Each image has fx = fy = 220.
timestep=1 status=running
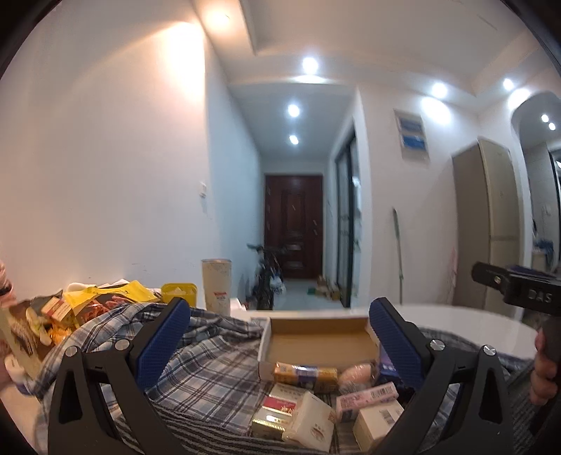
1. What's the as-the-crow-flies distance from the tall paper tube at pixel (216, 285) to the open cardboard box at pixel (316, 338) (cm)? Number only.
27.8
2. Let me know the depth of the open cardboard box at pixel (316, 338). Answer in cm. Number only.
43.0
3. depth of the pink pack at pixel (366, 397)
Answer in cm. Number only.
17.7
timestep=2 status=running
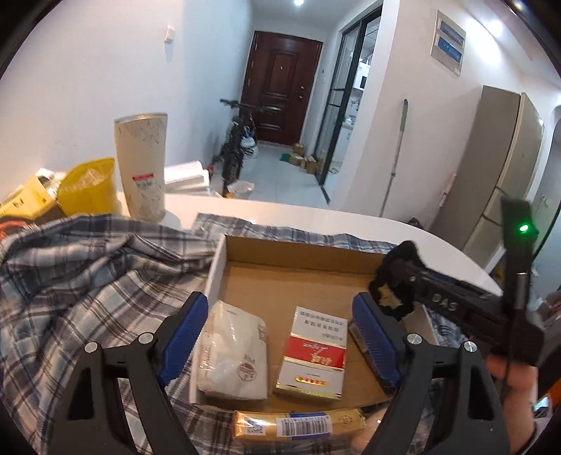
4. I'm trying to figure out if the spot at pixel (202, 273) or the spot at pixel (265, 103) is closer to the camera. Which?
spot at pixel (202, 273)
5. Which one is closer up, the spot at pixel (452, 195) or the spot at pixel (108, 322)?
spot at pixel (108, 322)
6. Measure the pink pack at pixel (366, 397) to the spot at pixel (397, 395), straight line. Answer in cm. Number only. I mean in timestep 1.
3.7
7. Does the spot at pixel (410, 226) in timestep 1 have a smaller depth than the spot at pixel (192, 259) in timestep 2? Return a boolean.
false
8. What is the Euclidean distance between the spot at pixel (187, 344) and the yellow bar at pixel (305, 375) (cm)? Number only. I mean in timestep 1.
25.5
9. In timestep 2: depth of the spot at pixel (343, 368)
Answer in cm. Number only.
15.7
